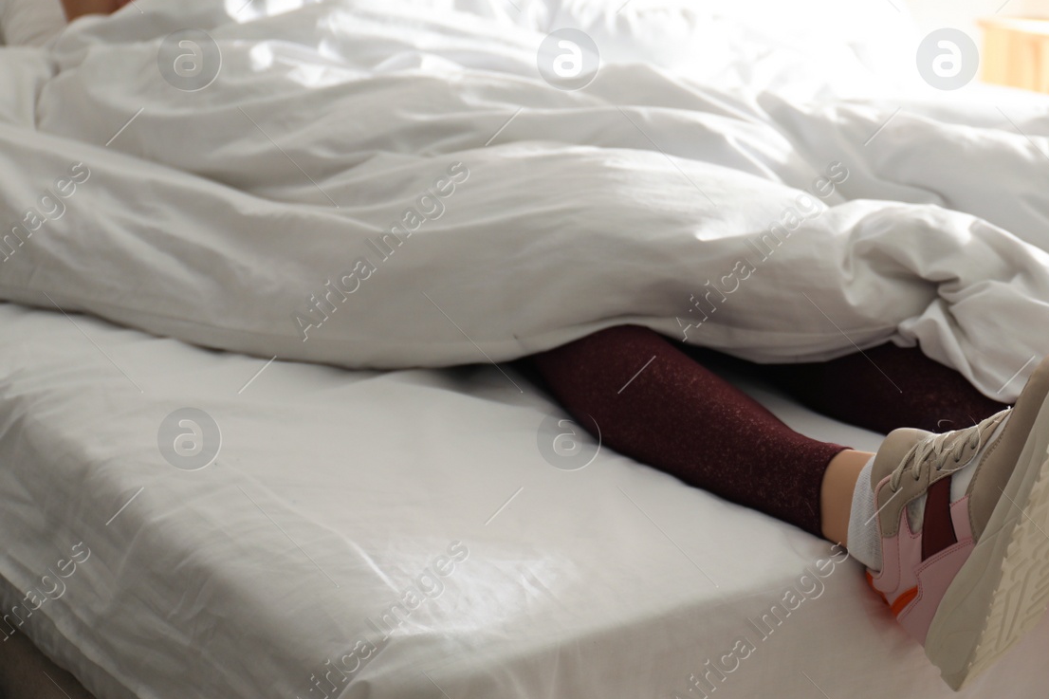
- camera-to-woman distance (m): 1.47
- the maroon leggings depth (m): 1.54
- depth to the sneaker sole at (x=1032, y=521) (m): 1.35
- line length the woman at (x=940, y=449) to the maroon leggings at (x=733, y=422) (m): 0.18
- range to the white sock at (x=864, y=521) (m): 1.45
